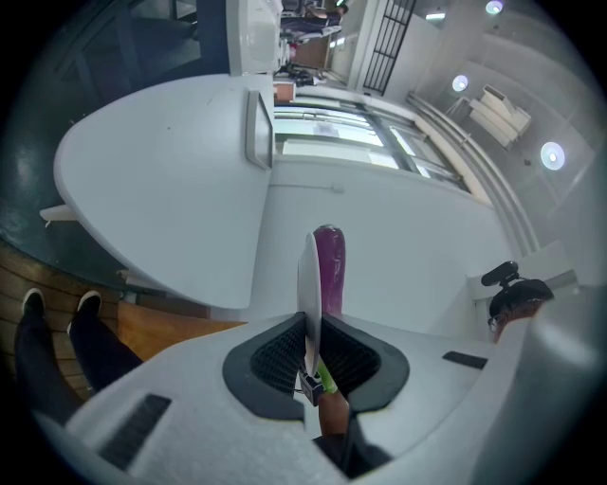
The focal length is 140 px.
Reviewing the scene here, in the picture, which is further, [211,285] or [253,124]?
[253,124]

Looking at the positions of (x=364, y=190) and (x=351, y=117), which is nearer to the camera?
(x=364, y=190)

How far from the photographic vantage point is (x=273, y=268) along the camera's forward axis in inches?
32.04

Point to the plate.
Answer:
(309, 275)

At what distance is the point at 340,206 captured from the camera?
1.016 m

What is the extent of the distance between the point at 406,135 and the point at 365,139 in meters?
1.739

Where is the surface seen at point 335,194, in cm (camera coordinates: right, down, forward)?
(21.2, -35.1, 104.5)

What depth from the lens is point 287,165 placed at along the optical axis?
1.108 meters

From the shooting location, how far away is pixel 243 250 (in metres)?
0.502

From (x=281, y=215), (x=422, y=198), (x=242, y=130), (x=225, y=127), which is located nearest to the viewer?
(x=225, y=127)

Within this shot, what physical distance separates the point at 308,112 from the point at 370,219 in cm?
274.1

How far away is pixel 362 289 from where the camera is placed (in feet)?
2.698

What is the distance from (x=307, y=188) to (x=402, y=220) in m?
0.806

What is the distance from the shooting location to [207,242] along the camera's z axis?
0.282 metres

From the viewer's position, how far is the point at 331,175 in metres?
1.112

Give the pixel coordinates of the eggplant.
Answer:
(329, 270)

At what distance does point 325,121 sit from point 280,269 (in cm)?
271.5

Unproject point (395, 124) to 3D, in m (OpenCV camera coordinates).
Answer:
(2.298, -3.058, 2.786)

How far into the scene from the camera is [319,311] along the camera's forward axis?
9.2cm
